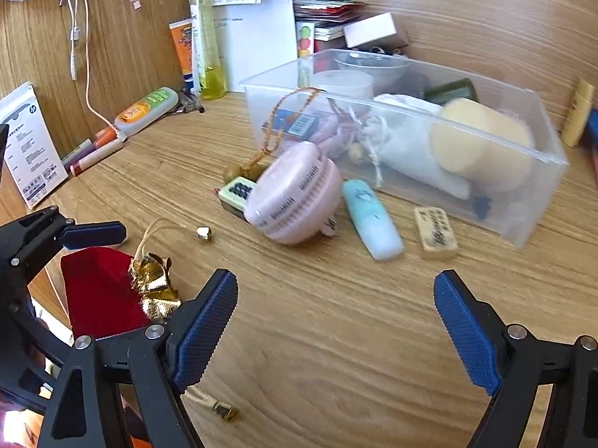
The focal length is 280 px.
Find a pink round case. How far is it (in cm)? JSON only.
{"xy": [296, 194], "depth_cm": 14.3}
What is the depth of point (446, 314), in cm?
9.5
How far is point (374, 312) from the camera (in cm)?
14.5
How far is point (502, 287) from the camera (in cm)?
15.1
